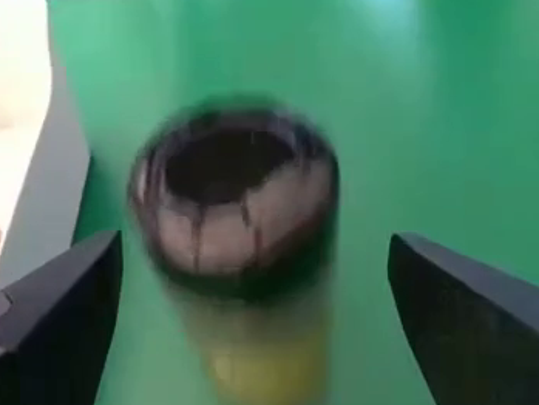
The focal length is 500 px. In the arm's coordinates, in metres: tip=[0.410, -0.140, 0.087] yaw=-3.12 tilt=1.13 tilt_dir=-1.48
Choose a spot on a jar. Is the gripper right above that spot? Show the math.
Jar: at (233, 218)
Where the gripper would land: (243, 254)
Offset right in the image ≈ -0.001 m
Offset up in the image ≈ 0.001 m
Image right, in the arm's axes = (cos(yaw), sin(yaw)) = (cos(-3.12), sin(-3.12)) = (-1.000, -0.022)
Image up, in the arm's axes = (-sin(yaw), cos(yaw)) = (0.022, -1.000)
Move = offset right × image right + offset up × image up = -0.001 × (-1.000, -0.022) + 0.001 × (0.022, -1.000) = (0.001, -0.001) m
Goal = tip + move = (0.410, -0.140) + (0.001, -0.001) = (0.411, -0.141) m
Length of the move = √(0.001² + (-0.001)²) = 0.001 m
Lined up (within 0.02 m)? 0.001 < 0.02, so yes
